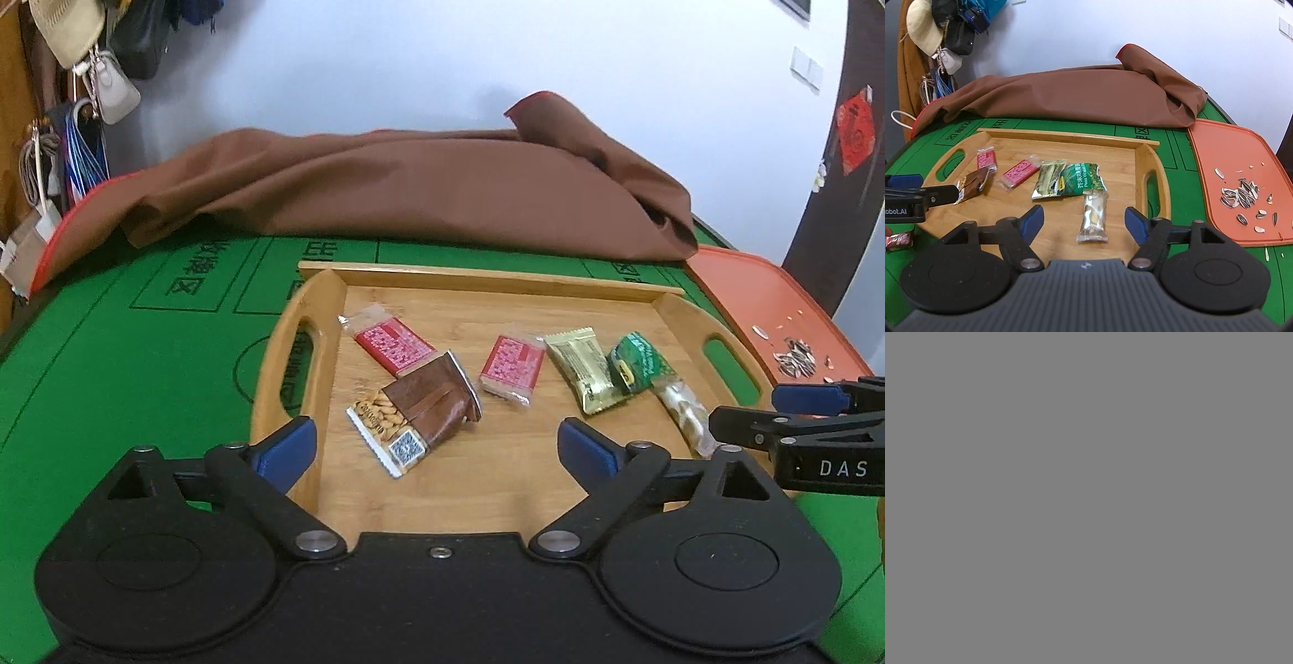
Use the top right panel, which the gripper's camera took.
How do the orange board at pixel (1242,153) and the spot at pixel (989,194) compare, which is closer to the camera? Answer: spot at pixel (989,194)
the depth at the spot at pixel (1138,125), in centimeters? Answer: 41.7
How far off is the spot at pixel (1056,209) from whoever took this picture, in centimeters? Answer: 23.8
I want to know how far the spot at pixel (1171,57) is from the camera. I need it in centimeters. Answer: 74.1
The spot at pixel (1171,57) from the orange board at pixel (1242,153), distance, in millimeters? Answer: 633
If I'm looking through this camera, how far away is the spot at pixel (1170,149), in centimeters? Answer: 35.4
